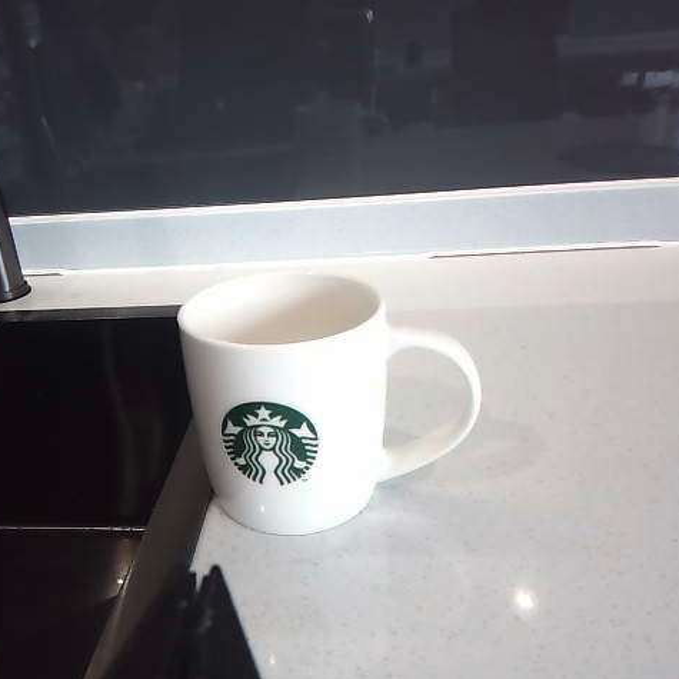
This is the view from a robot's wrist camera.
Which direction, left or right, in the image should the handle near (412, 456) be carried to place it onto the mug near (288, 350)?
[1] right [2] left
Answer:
[2]
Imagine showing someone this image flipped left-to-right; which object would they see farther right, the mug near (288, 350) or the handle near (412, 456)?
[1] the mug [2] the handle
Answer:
[1]
